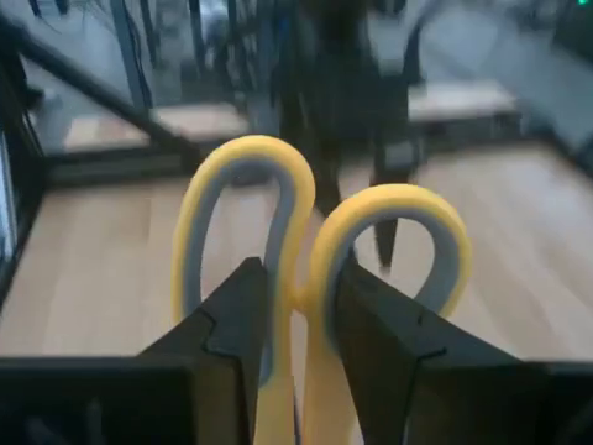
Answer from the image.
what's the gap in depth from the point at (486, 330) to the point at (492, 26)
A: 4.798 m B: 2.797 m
B

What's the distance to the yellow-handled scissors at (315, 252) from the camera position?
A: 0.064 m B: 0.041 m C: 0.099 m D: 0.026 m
C

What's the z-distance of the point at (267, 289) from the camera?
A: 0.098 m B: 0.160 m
A

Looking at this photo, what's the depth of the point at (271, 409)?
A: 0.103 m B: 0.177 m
A

